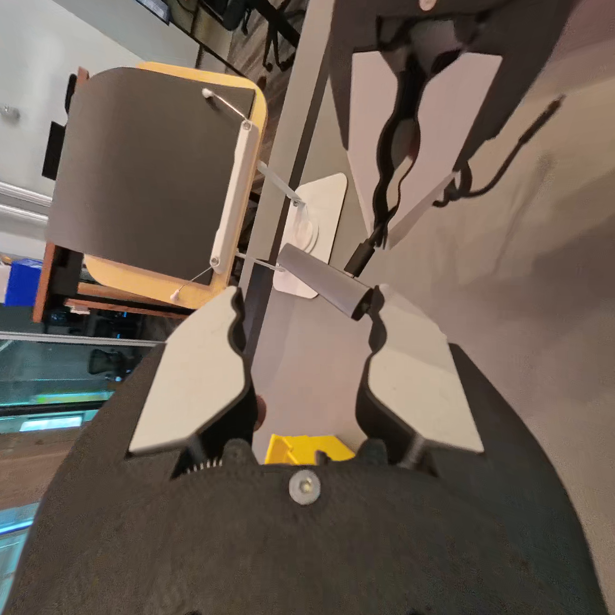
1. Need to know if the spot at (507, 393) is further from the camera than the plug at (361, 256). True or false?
True
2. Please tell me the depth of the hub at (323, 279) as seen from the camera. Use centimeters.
It's roughly 17.2 cm from the lens.
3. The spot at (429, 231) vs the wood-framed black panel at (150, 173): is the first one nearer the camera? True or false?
True
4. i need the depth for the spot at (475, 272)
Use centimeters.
Approximately 26.8 cm.
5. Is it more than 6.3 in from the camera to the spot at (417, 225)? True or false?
True
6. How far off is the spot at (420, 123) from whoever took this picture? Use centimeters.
It's about 12.2 cm away.
